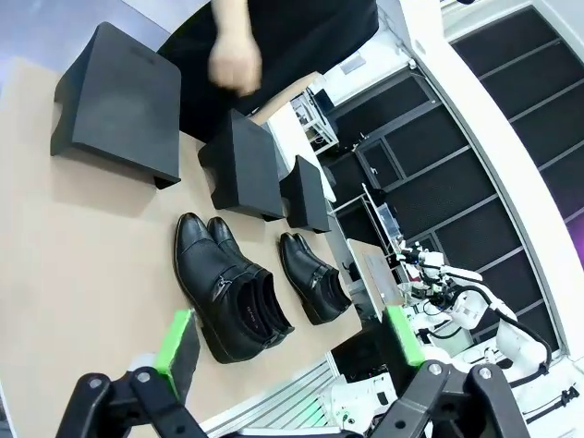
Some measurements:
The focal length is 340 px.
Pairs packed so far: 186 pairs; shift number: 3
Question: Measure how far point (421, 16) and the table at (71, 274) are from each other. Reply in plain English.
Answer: Around 552 centimetres, point to point.

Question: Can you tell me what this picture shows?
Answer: A robot gripper with green pads reaches over a tan table holding black dress shoes and black box-like blocks, with a person standing beside it and robot arms in the background.

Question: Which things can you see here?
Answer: Black shoes, black box-like blocks, a tan table, a gripper with green pads, a person's arm and white robot arms.

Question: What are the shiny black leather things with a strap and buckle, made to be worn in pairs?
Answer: Shoes

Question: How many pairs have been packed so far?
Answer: So far, 186 pairs have been packed.

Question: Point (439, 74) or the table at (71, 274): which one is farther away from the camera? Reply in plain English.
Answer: Point (439, 74).

